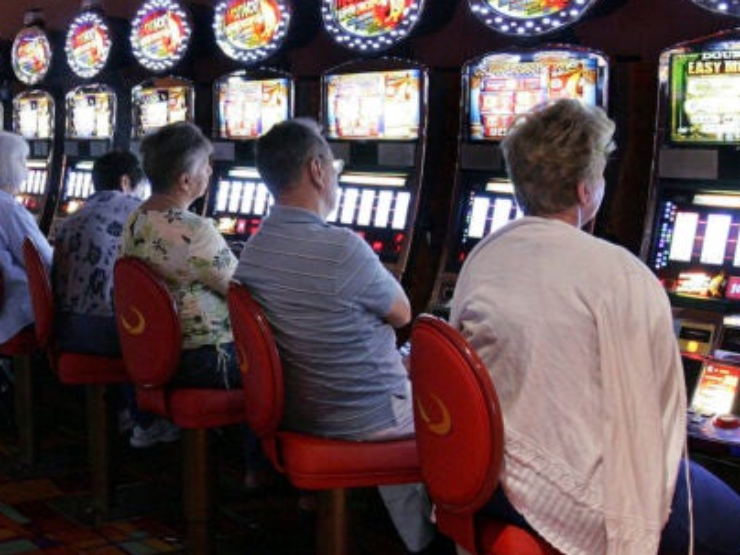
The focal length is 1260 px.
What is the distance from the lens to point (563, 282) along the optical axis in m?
2.39

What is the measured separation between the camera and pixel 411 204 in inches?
164

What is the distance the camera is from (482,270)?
253cm

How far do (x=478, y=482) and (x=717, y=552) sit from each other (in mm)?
506

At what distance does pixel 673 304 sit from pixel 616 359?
86 cm

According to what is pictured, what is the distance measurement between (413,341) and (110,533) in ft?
6.84

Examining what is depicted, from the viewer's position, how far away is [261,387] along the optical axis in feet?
9.96

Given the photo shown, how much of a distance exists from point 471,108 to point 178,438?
1.76 metres

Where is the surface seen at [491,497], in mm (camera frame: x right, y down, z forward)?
(237, 430, 2466)

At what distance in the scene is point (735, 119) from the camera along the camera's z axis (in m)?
3.11

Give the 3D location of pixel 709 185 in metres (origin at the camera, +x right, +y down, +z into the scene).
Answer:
(0.84, -0.23, 3.21)

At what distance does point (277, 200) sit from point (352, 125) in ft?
4.22

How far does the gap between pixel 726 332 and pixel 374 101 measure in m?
1.76

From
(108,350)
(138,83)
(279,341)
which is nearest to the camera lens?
(279,341)

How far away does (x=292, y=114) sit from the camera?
16.1ft

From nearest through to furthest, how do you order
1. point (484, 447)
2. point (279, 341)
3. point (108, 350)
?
point (484, 447) → point (279, 341) → point (108, 350)

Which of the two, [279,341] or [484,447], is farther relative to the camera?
[279,341]

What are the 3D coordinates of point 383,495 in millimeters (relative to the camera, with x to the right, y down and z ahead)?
(37, 588, 3379)

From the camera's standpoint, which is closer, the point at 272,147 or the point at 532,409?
the point at 532,409

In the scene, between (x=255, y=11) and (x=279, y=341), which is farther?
(x=255, y=11)

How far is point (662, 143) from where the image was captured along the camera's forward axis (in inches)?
129

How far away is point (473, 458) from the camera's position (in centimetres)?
239

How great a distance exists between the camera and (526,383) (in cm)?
243
